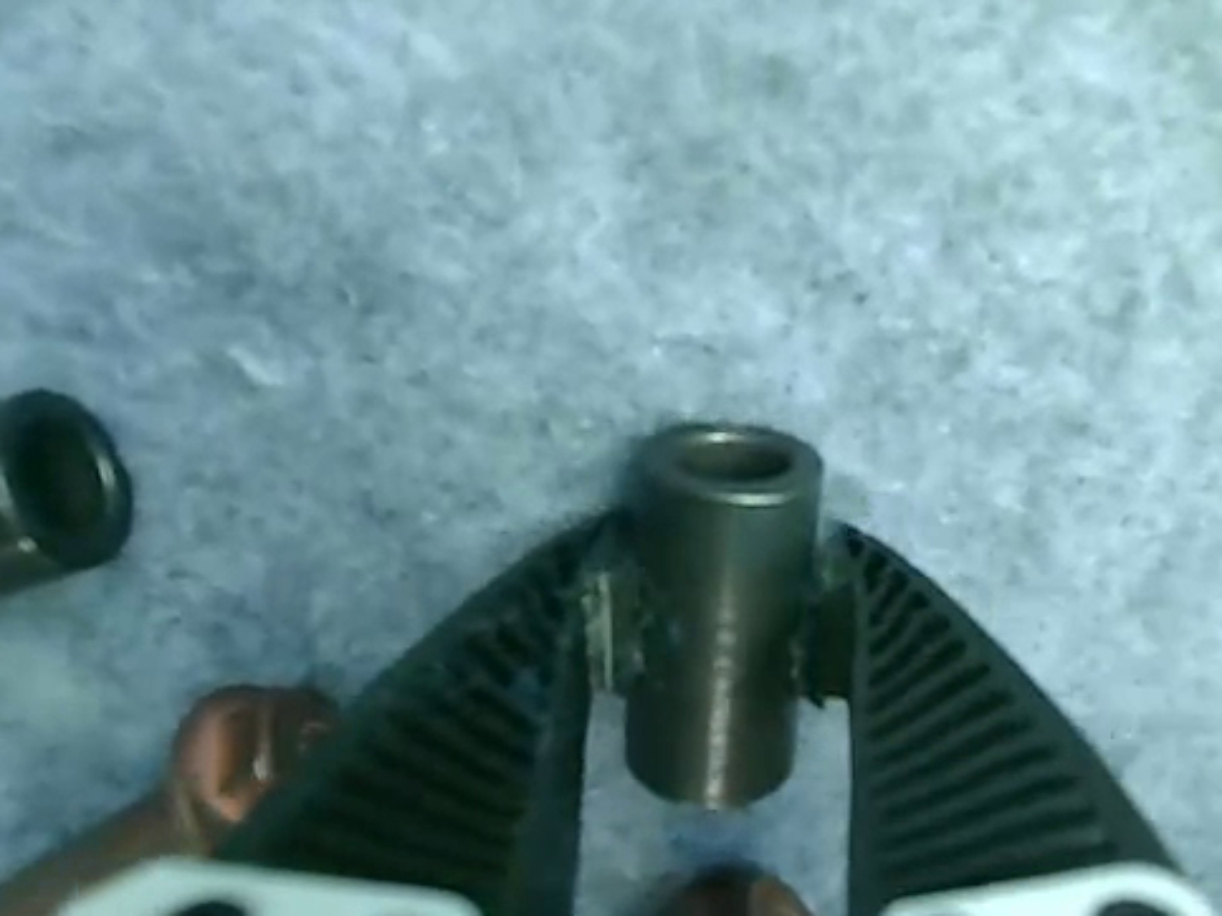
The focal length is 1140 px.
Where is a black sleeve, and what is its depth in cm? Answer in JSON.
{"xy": [724, 611], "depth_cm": 10.5}
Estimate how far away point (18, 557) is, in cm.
10.3
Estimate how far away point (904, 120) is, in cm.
10.9
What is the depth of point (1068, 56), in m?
0.108
